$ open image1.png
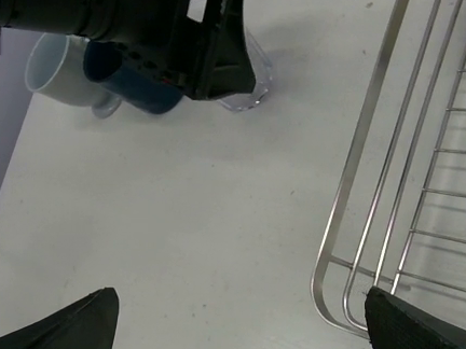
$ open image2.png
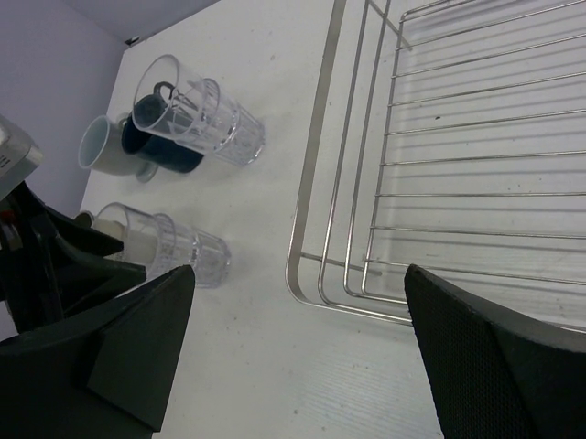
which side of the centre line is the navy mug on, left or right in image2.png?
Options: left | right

left

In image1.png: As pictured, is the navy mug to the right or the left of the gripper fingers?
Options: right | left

left

